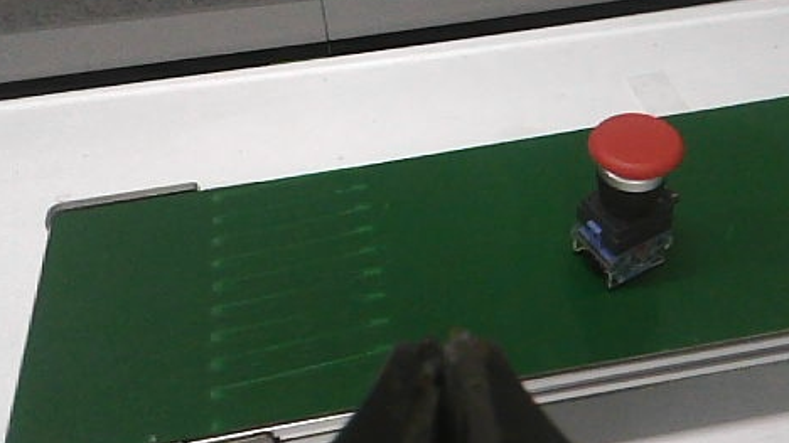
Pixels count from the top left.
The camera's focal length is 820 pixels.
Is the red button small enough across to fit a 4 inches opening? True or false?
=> True
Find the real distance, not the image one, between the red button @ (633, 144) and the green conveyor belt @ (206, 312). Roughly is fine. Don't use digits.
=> Eight inches
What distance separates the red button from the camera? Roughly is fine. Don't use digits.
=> Thirteen inches
